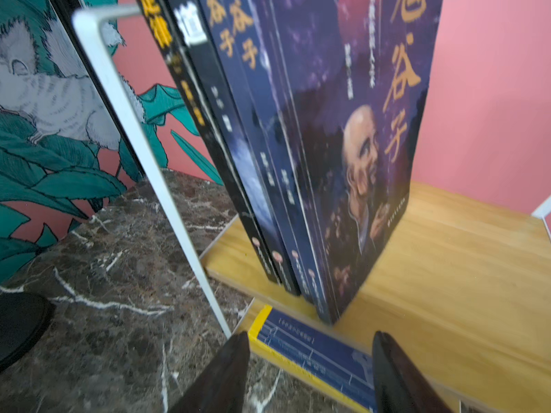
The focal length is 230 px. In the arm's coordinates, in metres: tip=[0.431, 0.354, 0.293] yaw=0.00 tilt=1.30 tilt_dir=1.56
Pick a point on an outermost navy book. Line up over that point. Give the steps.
Outermost navy book: at (349, 53)
Where the gripper would land: (302, 391)
Error right in the picture ~ 0.018 m
Error up in the picture ~ 0.088 m
Picture right, in the arm's axes = (cos(yaw), sin(yaw)) = (cos(0.00), sin(0.00)) = (1.000, 0.000)
Picture up, in the arm's axes = (-sin(yaw), cos(yaw)) = (0.000, 1.000)
Move = error right * picture right + error up * picture up = 0.018 * (1.000, 0.000) + 0.088 * (0.000, 1.000) = (0.018, 0.088) m
Target = tip + move = (0.431, 0.354) + (0.018, 0.088) = (0.449, 0.442) m
Length of the move = sqrt(0.018**2 + 0.088**2) = 0.090 m
Already lined up (within 0.02 m)? 0.090 >= 0.02, so no
